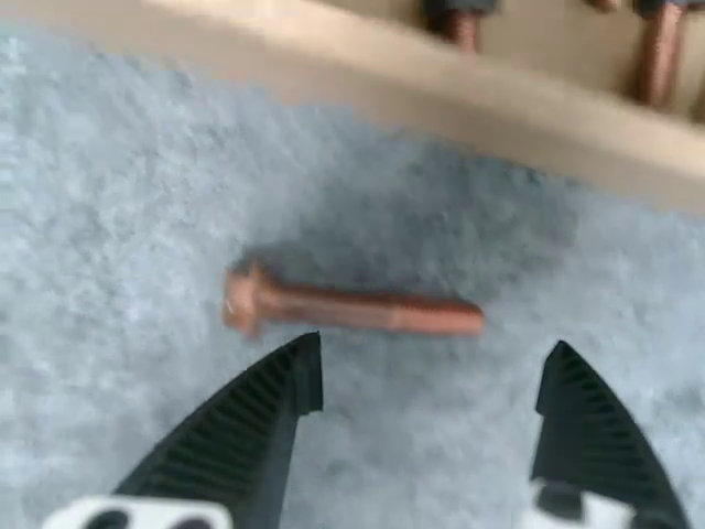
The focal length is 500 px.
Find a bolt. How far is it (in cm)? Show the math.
Pixel: (354, 309)
Opposite edges: (225, 299), (435, 297)
Apparent size = √((435 - 225)² + (299 - 297)²) = 210 px
Actual size ≈ 6.1 cm
Depth = focal length × actual size / apparent size = 500 × 6.1 / 210 = 14.5 cm
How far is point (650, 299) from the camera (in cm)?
16.6
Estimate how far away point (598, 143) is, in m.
0.08
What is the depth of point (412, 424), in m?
0.16
